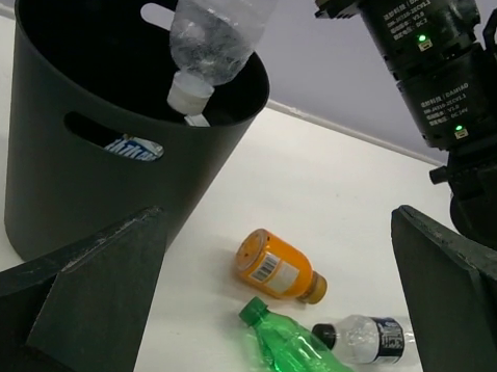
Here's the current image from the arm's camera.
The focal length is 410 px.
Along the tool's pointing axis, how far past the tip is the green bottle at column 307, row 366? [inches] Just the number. 1.0
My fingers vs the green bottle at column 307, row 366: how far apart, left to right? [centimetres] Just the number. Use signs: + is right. 1.9
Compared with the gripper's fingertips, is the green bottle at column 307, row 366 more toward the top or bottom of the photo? bottom
